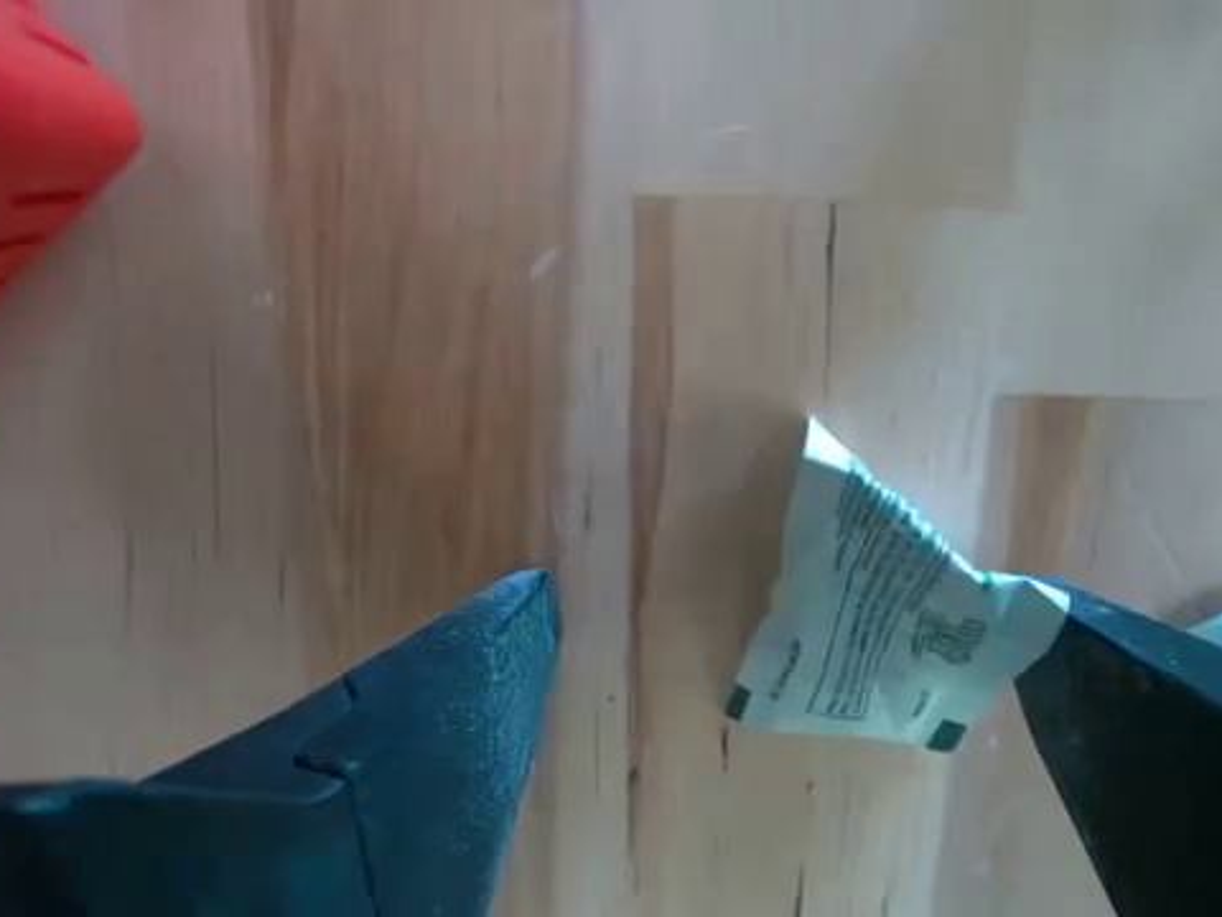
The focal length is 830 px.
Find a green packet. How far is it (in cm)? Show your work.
Position in the image: (897, 638)
Opposite edges: (781, 571), (1045, 647)
Size in the image = sqrt((1045 - 781)^2 + (647 - 571)^2) = 275 px
Physical size ≈ 3.2 cm
Distance from the camera = focal length * physical size / size in the image = 830 * 3.2 / 275 = 9.7 cm
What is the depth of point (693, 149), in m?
0.100
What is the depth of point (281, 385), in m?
0.104
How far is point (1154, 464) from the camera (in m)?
0.111
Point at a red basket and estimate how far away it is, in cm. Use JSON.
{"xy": [11, 126], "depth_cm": 7.7}
